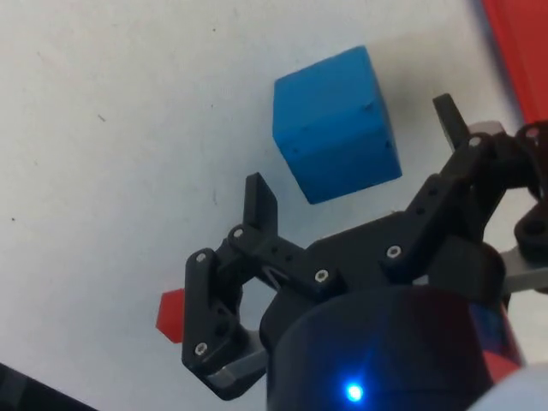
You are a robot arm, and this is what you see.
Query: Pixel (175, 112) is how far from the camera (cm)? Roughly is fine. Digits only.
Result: 29
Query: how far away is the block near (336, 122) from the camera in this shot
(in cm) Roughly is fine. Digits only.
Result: 23
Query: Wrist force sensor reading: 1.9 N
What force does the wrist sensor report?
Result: 1.9 N
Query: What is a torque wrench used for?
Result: It is used to tighten a bolt or nut to a specific torque.
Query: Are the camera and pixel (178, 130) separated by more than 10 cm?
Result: Yes
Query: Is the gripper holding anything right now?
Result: No, its black fingers are open and not gripping anything.
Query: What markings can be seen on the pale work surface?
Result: It has a few small dark specks and faint scuffs scattered across it.
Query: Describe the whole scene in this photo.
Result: A black robotic gripper with open fingers reaches over a pale surface, with a blue block in front of it. A small red object is partly visible beside one finger, and part of a larger red object shows in the top right corner. A blue light glows on the gripper's body.
